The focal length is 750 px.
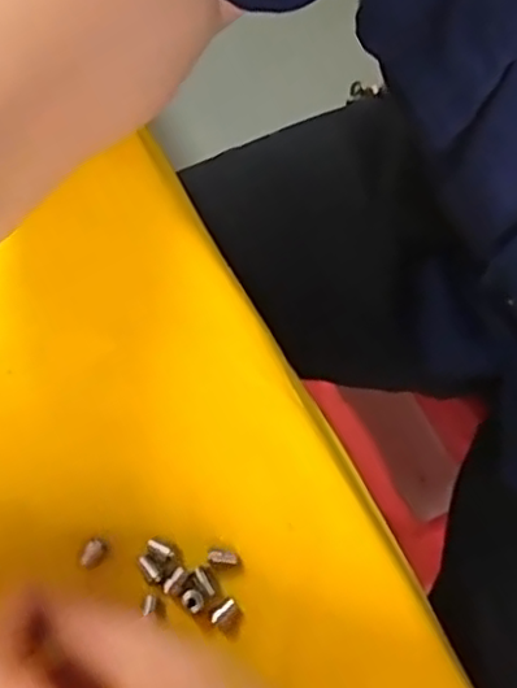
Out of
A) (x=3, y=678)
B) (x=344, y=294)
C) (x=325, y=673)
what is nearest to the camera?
(x=3, y=678)

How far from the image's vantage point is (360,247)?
1.577 feet

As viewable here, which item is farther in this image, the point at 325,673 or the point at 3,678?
the point at 325,673

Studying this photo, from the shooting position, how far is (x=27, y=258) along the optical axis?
10.15 inches

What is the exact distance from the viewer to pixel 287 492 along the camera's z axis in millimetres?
277

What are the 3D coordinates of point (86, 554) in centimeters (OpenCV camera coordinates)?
(-6.1, 7.4, 26.2)

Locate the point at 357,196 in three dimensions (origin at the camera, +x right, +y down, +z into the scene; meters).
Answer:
(0.062, -0.095, 0.483)

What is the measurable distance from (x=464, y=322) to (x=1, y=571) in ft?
0.908

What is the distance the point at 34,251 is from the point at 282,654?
16.3 cm

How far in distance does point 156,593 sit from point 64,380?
81 millimetres

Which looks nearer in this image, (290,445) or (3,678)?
(3,678)

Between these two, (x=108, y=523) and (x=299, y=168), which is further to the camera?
(x=299, y=168)

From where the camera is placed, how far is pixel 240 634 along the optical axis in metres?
0.263

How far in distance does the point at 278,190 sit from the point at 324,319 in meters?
0.090

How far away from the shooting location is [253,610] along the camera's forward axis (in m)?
0.265

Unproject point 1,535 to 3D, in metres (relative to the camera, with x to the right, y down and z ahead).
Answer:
(-0.091, 0.068, 0.263)

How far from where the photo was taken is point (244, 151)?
0.522 meters

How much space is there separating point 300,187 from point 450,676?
312 mm

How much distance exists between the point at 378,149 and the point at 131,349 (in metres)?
0.280

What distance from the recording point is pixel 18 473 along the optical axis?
0.264 meters

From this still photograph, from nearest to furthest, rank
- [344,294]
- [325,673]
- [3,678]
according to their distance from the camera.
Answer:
[3,678] → [325,673] → [344,294]

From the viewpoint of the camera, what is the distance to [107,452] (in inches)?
10.64

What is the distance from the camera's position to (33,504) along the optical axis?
0.265 metres
